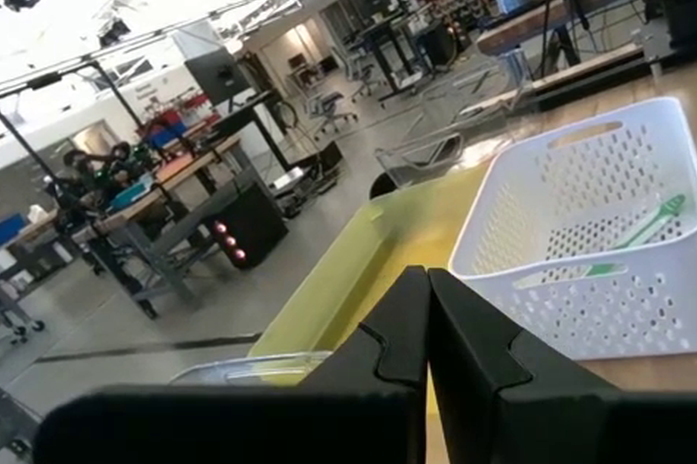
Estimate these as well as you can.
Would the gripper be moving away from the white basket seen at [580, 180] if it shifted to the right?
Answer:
no
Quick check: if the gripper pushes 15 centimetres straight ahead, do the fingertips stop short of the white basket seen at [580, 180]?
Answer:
yes
